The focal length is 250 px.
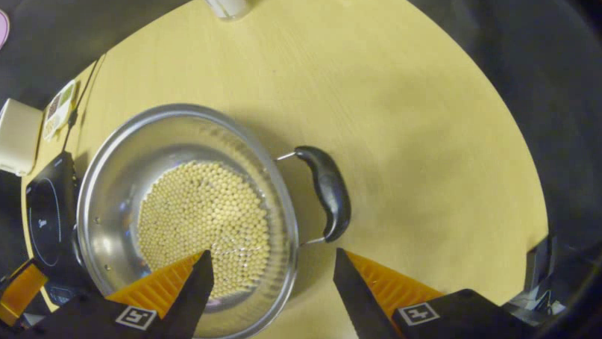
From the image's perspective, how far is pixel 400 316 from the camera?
0.225ft

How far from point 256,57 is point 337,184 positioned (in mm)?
237

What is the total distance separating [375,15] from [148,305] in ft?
1.412

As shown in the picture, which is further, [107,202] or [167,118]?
[107,202]

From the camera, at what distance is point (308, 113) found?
261 millimetres

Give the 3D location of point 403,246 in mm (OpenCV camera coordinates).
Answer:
(104, 87, 215)

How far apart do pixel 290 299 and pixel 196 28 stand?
495 millimetres

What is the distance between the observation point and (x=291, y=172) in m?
0.249

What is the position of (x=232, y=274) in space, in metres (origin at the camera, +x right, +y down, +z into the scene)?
(-0.071, 0.130, 0.230)

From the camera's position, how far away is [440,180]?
0.223 m

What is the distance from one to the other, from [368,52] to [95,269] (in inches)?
18.45

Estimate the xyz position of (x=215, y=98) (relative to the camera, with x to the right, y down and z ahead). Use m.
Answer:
(-0.111, -0.105, 0.288)

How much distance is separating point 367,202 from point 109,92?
0.512 m

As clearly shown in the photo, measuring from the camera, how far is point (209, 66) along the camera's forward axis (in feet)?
0.998

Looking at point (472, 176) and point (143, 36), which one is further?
point (143, 36)

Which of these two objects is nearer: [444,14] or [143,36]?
[143,36]

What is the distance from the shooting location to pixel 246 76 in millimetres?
288

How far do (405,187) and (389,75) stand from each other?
0.494 feet

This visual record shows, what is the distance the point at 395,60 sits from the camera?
26.0 cm

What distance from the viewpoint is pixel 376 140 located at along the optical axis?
243 mm

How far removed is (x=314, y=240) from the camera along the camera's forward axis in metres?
0.223

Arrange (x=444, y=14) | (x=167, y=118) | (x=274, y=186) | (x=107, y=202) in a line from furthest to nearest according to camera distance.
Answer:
1. (x=444, y=14)
2. (x=107, y=202)
3. (x=167, y=118)
4. (x=274, y=186)

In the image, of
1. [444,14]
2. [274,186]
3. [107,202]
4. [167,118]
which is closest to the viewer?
[274,186]
